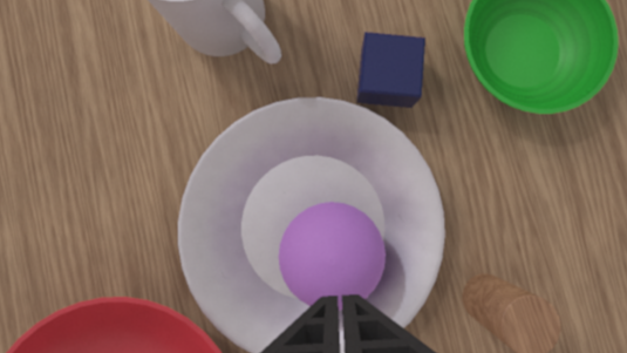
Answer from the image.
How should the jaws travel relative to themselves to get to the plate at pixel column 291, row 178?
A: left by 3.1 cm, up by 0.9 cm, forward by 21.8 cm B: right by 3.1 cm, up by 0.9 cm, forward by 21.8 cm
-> A
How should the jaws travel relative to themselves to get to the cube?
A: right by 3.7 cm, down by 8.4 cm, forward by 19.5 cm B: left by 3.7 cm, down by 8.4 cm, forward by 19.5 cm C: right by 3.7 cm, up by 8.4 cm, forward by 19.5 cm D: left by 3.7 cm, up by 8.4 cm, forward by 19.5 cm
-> C
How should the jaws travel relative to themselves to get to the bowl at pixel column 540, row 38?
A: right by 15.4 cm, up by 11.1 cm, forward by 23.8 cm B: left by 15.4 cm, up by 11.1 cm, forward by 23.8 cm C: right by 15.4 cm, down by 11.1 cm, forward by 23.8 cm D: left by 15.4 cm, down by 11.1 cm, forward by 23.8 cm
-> A
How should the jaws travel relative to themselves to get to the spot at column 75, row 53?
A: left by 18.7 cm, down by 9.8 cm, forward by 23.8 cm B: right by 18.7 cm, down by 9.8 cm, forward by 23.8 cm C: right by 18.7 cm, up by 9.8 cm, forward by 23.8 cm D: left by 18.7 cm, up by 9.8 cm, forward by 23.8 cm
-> D
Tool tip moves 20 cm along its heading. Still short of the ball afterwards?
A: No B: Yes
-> A
